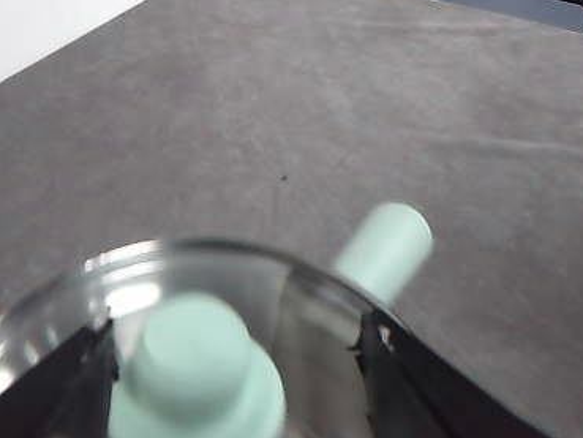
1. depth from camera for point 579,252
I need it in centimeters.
50.1 cm, roughly.
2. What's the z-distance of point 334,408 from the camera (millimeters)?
Its depth is about 269 mm.
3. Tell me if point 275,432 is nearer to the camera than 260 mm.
yes
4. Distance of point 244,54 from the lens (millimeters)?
Roughly 691 mm from the viewpoint.
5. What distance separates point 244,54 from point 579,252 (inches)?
Just about 14.0 in.
